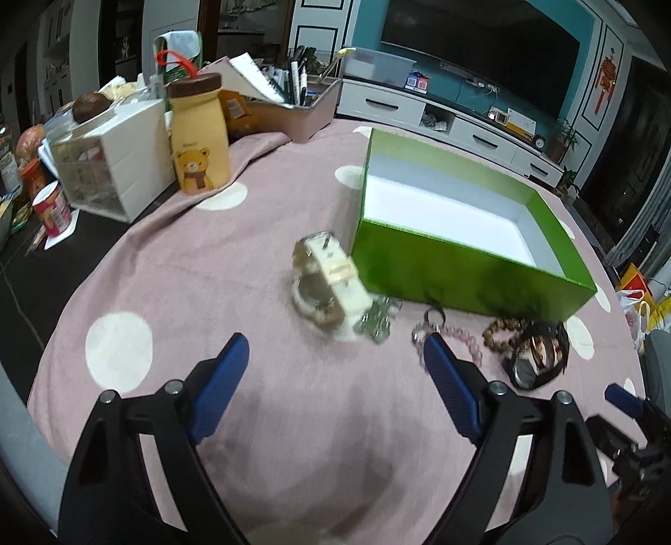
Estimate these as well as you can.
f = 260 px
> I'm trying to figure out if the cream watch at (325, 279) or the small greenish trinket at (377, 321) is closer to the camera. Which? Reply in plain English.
Measured from the camera, the closer of the cream watch at (325, 279) and the small greenish trinket at (377, 321) is the cream watch.
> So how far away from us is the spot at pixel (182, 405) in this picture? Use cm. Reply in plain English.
The spot at pixel (182, 405) appears at a camera distance of 6.1 cm.
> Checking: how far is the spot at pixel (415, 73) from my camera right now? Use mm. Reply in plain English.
Measured from the camera, the spot at pixel (415, 73) is 1437 mm away.
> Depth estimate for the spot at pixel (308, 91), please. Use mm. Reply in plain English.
The range from the camera to the spot at pixel (308, 91) is 420 mm.
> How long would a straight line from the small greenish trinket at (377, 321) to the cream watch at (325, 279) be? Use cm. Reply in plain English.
Going straight from the small greenish trinket at (377, 321) to the cream watch at (325, 279) covers 6.9 cm.
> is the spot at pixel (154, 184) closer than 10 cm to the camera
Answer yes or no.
no
